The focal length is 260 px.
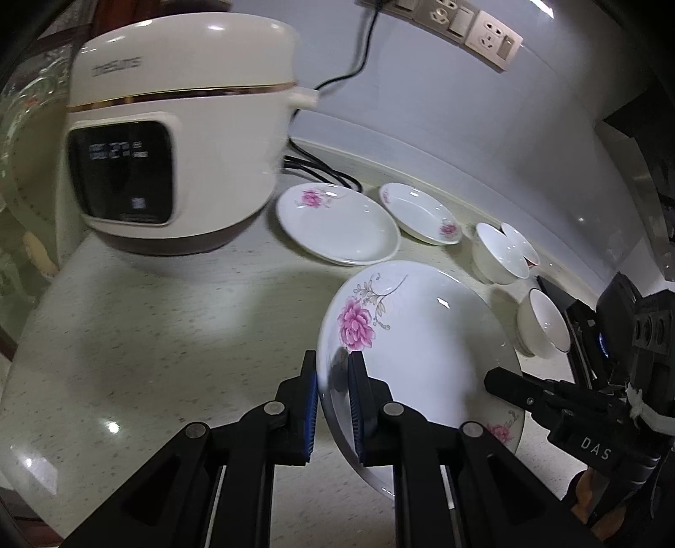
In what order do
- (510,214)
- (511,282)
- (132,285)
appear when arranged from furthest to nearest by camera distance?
(510,214) > (511,282) > (132,285)

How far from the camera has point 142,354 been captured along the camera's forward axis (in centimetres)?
15.5

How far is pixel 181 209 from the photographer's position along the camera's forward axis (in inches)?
6.19

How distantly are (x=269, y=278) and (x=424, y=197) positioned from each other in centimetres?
32.0

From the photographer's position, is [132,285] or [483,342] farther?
[132,285]

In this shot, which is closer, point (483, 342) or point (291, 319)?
point (483, 342)

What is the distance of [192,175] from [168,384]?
0.480 ft

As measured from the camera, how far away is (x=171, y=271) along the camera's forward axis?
8.20 inches

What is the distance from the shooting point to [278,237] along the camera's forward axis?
10.85 inches

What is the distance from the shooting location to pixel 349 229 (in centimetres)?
32.0

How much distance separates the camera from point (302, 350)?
0.203 m

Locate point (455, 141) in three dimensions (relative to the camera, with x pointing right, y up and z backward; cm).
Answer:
(20.8, 25.1, -35.6)

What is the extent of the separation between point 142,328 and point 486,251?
1.285ft

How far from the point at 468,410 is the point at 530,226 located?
51.7cm

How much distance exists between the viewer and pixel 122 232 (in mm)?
159

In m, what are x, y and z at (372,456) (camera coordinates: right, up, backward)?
(0.011, -0.048, -0.063)

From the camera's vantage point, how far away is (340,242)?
29.9 centimetres

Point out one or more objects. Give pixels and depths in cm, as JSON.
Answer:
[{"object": "smaller flowered plate", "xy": [422, 213], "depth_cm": 42.1}, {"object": "pink flower", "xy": [356, 324], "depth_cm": 14.0}, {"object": "cream rice cooker", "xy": [168, 126], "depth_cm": 10.9}, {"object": "medium flowered plate", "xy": [337, 227], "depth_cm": 31.5}]
